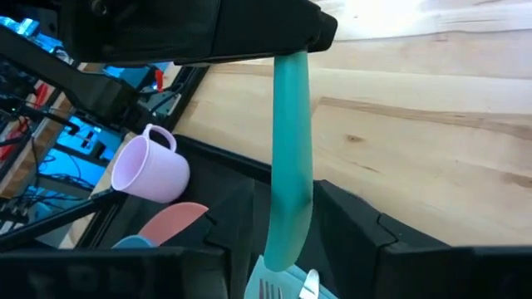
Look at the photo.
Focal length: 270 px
* **L/R of the silver knife w.r.t. gripper:** right
* **the teal-handled utensil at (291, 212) depth value:** 4 inches
* **the silver knife approach depth from fingertips:** 4 inches
* **gripper line to the silver knife, vertical (wrist cam):** down 6 inches
